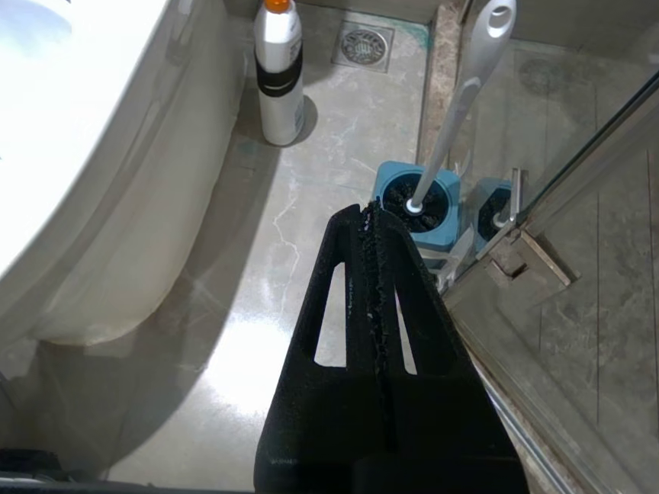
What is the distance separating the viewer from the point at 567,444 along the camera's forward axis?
57.5 cm

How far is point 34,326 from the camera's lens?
1.415 feet

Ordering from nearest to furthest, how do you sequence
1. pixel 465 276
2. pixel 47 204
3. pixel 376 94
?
pixel 47 204 < pixel 465 276 < pixel 376 94

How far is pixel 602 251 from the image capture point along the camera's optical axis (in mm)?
352

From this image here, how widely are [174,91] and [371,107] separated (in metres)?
0.471

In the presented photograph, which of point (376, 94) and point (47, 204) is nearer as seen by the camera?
point (47, 204)

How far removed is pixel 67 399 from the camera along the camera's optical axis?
2.101 ft

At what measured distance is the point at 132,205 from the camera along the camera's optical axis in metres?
0.519

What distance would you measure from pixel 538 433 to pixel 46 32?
685 millimetres

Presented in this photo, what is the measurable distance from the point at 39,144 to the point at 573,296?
412 millimetres

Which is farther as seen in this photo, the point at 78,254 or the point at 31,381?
the point at 31,381

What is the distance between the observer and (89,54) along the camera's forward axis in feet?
1.163

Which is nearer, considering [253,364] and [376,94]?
[253,364]

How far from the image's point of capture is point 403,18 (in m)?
0.946

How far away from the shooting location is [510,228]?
1.347 ft

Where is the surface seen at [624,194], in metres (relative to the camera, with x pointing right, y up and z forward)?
(0.183, 0.032, 0.311)

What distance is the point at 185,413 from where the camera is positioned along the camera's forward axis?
63.8cm

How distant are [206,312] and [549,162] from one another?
0.484 metres

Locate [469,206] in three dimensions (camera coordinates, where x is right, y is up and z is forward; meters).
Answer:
(0.160, 0.046, 0.573)

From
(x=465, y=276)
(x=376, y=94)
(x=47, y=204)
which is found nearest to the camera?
(x=47, y=204)

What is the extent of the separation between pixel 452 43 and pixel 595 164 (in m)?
0.649

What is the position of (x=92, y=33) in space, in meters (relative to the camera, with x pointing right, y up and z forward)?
(-0.173, 0.156, 0.359)

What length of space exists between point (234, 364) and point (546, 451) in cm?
40.3
